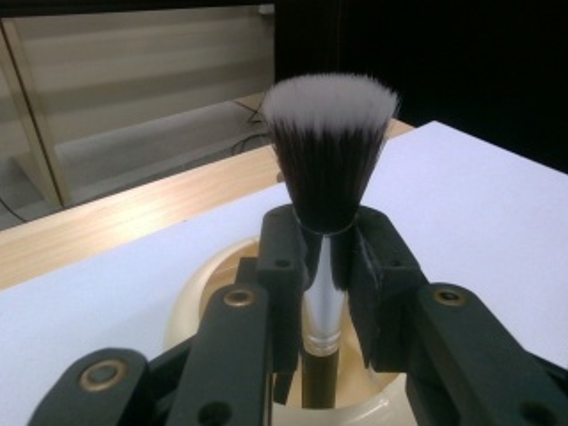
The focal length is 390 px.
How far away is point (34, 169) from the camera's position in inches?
52.15

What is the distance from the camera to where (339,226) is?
0.09 m

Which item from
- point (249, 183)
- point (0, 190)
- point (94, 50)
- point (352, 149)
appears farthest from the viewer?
point (0, 190)

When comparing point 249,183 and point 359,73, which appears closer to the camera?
point 249,183

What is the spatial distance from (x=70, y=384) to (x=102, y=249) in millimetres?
293

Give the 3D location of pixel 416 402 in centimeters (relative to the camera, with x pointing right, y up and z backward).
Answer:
(2.5, -3.6, -7.3)

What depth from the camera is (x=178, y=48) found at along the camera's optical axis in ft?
4.76

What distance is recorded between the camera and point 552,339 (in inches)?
10.02

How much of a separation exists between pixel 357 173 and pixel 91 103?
1456mm

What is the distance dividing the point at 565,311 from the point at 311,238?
0.28 metres

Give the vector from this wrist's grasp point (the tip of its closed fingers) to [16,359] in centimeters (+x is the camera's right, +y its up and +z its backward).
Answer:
(-16.1, -7.5, -10.3)

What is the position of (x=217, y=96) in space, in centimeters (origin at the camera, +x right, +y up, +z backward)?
(-29.1, 50.9, -168.5)

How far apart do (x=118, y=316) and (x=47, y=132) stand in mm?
1254

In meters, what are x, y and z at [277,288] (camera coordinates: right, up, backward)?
(-0.001, -0.014, -0.074)

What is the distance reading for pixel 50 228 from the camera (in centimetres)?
34.0

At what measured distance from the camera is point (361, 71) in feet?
4.28

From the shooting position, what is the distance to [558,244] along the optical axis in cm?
34.1

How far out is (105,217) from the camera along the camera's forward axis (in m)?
0.36

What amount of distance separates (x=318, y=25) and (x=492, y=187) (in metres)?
1.05

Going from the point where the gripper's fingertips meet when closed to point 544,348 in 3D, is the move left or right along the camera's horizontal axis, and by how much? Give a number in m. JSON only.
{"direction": "right", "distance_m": 0.159}

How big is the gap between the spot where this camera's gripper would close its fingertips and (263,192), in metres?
0.26

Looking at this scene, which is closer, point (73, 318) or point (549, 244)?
point (73, 318)

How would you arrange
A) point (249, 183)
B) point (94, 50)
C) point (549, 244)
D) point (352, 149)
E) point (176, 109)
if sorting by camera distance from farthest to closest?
point (176, 109) → point (94, 50) → point (249, 183) → point (549, 244) → point (352, 149)

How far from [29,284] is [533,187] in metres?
0.48

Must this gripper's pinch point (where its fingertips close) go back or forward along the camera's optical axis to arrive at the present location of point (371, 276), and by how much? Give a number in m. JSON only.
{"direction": "back", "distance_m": 0.038}

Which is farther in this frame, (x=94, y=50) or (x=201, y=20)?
(x=201, y=20)

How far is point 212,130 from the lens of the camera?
6.184ft
